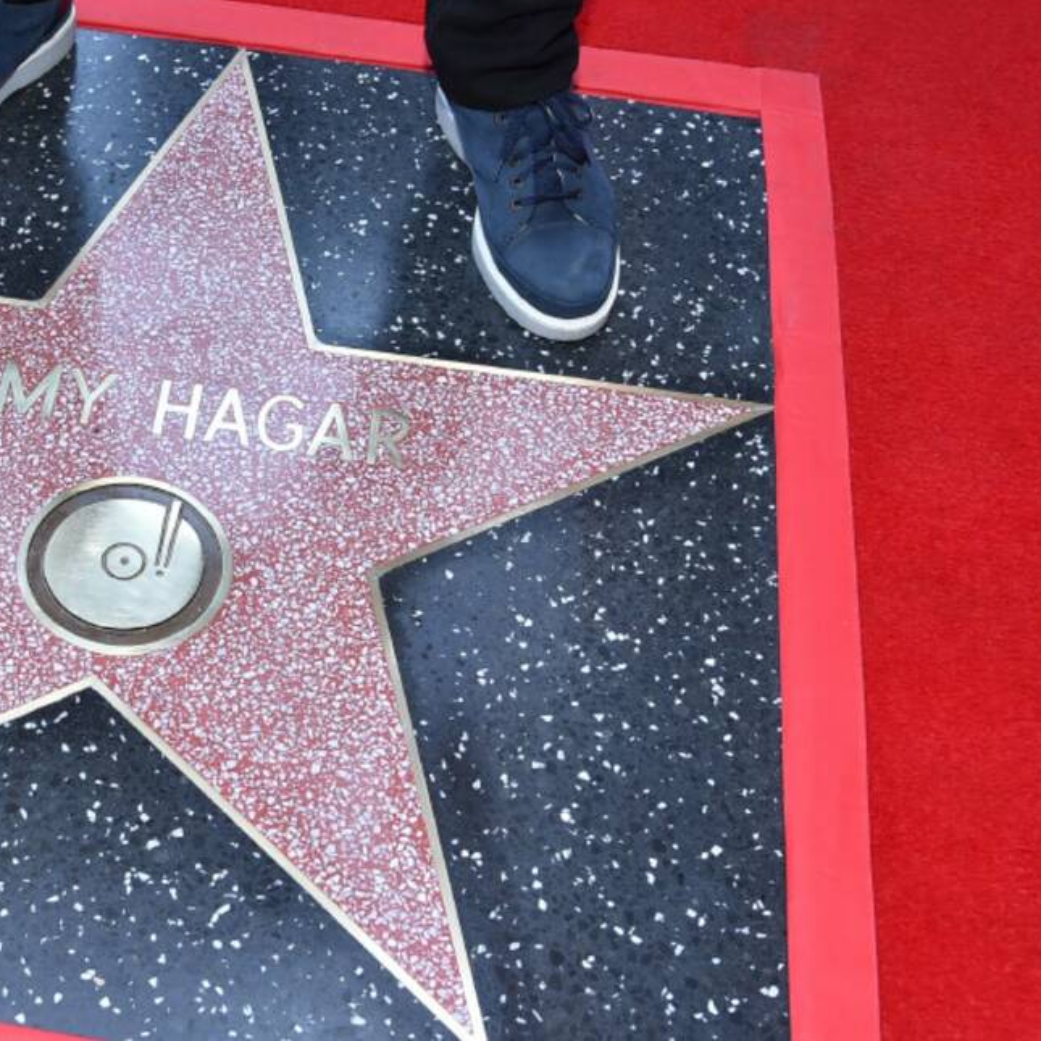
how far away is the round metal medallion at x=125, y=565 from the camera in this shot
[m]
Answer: Somewhere near 1.629 meters.
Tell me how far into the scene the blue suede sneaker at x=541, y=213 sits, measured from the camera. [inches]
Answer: 68.9 inches from the camera.
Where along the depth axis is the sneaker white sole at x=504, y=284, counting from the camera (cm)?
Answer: Its depth is about 175.8 centimeters.
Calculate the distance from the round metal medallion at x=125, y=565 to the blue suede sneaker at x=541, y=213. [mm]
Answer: I get 445 millimeters.
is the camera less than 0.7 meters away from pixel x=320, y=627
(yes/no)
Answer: No.
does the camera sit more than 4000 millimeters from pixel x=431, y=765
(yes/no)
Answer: No.
